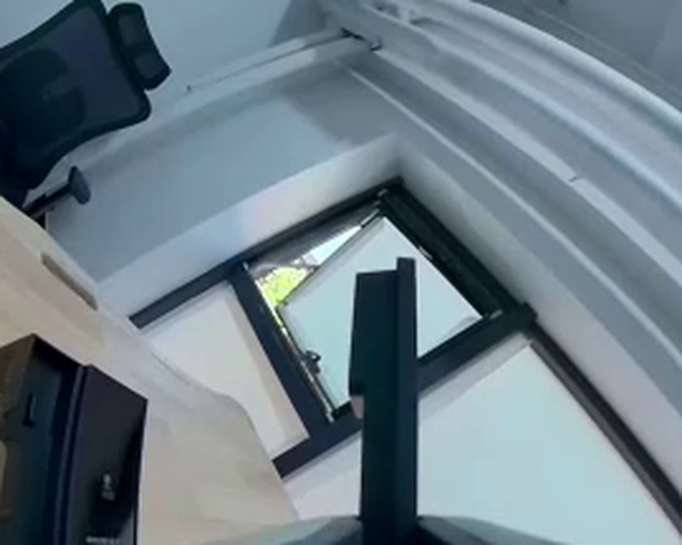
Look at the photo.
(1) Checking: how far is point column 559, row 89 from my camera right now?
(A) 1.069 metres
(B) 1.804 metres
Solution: (A) 1.069 metres
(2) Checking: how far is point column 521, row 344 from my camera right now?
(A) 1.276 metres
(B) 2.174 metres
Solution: (A) 1.276 metres
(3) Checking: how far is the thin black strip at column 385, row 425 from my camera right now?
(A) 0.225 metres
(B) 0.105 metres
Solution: (B) 0.105 metres
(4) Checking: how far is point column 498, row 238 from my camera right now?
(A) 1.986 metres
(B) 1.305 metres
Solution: (B) 1.305 metres
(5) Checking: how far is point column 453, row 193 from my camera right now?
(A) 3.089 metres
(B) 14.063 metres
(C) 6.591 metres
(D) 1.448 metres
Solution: (D) 1.448 metres
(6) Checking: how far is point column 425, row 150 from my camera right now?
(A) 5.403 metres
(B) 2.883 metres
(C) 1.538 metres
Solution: (C) 1.538 metres
